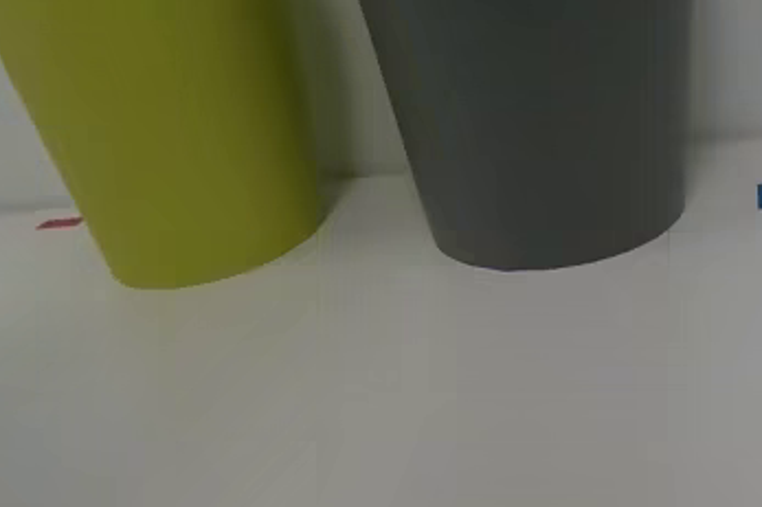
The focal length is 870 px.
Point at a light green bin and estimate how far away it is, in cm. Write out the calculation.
Location: (170, 93)
Edges: (30, 120), (300, 59)
Size in pixels = √((300 - 30)² + (120 - 59)²) = 277 px
Actual size ≈ 17.2 cm
Distance = focal length × actual size / size in pixels = 870 × 17.2 / 277 = 54.0 cm
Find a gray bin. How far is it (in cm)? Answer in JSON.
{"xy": [534, 18], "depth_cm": 41.1}
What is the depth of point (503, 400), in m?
0.381
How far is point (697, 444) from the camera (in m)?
0.329
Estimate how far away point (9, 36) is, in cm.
48.5
